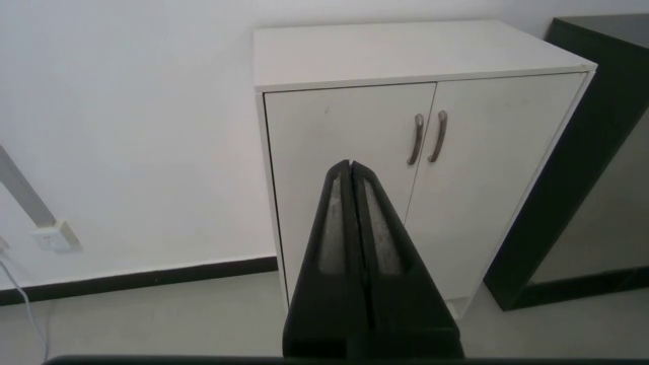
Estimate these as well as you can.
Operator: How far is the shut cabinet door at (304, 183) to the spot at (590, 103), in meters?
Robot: Looks like 0.739 meters.
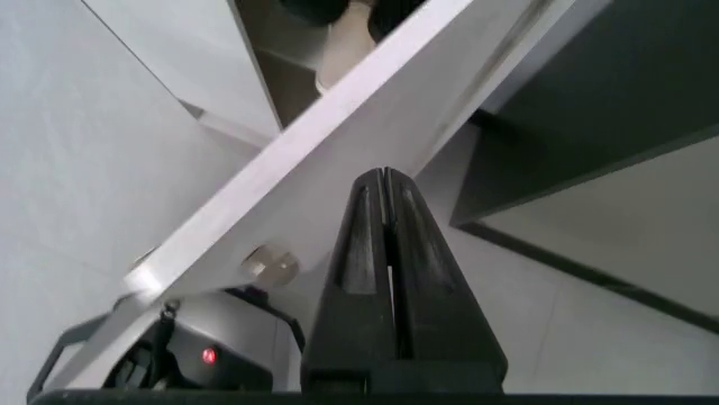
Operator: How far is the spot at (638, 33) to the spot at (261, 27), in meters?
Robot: Looks like 0.569 meters.
